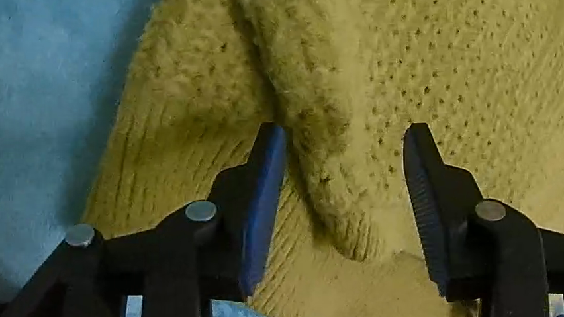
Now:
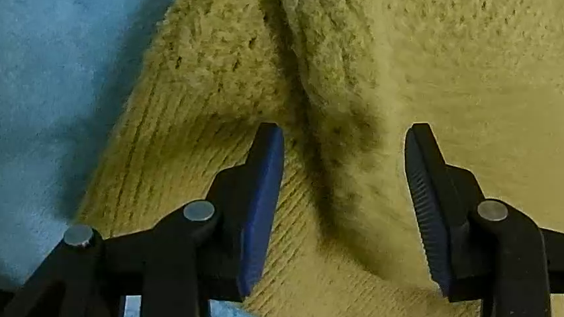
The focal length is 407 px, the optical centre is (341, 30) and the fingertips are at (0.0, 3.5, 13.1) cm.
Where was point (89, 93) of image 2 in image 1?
[85, 109]
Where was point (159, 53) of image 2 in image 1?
[140, 65]
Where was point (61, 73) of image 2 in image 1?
[58, 93]
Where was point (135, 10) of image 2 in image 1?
[120, 29]
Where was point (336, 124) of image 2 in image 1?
[300, 108]
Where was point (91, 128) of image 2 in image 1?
[89, 141]
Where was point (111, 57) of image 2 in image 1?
[102, 74]
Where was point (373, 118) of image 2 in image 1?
[337, 101]
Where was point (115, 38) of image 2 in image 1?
[104, 56]
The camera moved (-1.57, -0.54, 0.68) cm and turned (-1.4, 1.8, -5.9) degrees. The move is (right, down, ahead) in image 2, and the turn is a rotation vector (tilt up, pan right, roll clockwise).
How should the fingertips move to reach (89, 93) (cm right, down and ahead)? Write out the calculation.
Same point in image 1: (85, 109)
Lens distortion: too large to triangulate
Depth by eye ~ 12.3 cm
Right of the camera ~ -9.0 cm
Down from the camera ~ 2.3 cm
Offset = (right, down, depth) - fingertips = (-9.0, 2.3, 12.3) - (0.0, 3.5, 13.1) = (-9.0, -1.2, -0.8) cm
Between the fingers? no
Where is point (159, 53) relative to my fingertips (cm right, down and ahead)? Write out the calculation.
Same point in image 1: (140, 65)
Lens distortion: too large to triangulate
Depth by eye ~ 11.9 cm
Right of the camera ~ -5.7 cm
Down from the camera ~ 0.7 cm
Offset = (right, down, depth) - fingertips = (-5.7, 0.7, 11.9) - (0.0, 3.5, 13.1) = (-5.7, -2.8, -1.2) cm
Between the fingers? no
